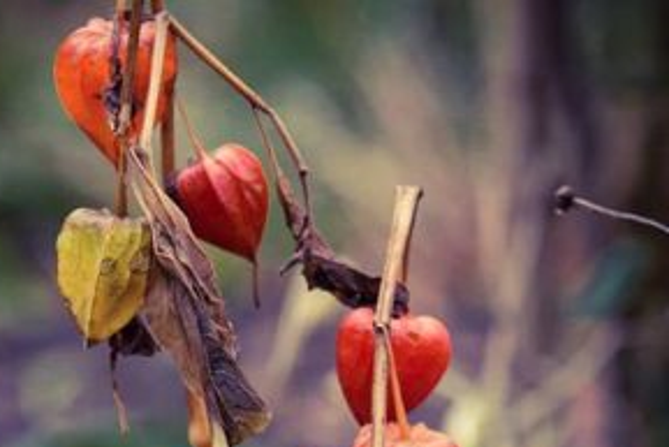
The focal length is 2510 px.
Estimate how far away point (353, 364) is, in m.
0.87
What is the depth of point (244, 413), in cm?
83.1
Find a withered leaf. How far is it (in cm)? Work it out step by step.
Position in the image: (193, 316)
Opposite edges: (130, 151), (241, 441)
Apparent size = √((241 − 130)² + (441 − 151)²) = 311 px
True size ≈ 10.2 cm
Depth = focal length × true size / apparent size = 2510 × 10.2 / 311 = 82.3 cm
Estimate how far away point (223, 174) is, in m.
0.87
